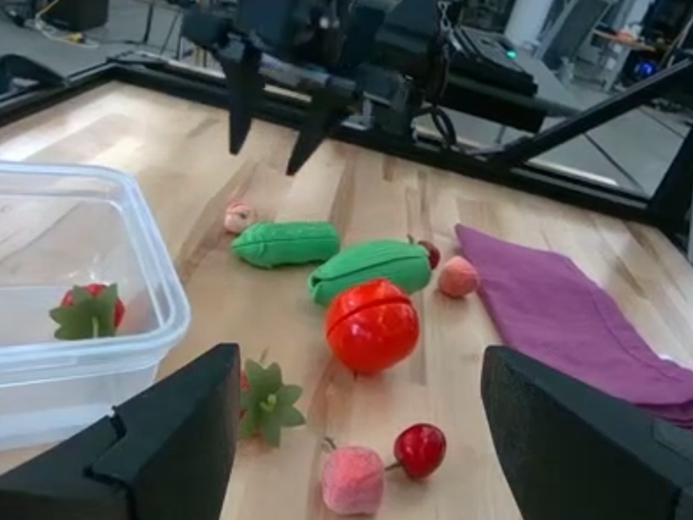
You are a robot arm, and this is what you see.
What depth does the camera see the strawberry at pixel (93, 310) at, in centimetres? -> 28 centimetres
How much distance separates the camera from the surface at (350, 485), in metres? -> 0.23 metres
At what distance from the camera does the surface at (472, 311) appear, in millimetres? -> 399 millimetres
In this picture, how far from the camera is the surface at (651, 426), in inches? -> 3 inches
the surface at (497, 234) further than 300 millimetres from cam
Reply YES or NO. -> YES
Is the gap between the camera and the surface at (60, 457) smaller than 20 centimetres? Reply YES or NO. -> YES
